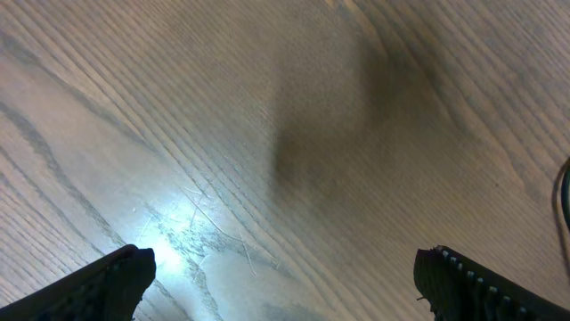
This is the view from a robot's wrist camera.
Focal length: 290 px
Based on this photo, what's the distance between the surface at 531,69 and the surface at 461,219? A rough figure will do. -> Around 6 inches.
Range to the surface at 425,105? A rough figure will do. -> I'd say 9 inches.
What depth would a depth sensor at the camera report for the surface at 38,128? A rough figure will do. -> It's 9 inches away.
